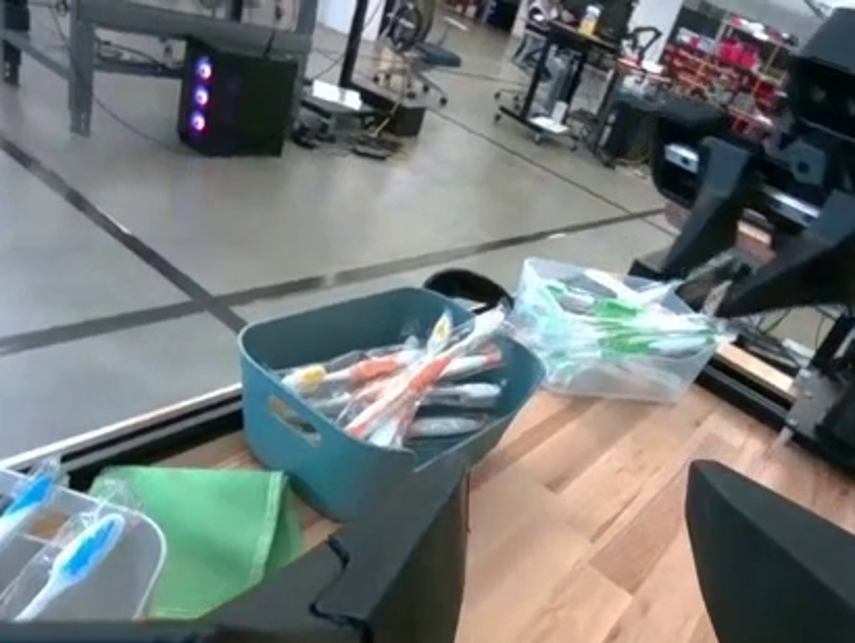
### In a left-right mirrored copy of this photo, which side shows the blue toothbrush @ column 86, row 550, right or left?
right

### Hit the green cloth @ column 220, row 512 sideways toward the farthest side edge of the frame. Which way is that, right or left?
right

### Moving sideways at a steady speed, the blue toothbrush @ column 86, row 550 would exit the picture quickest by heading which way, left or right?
left

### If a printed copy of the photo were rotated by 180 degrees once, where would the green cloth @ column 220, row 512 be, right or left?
right

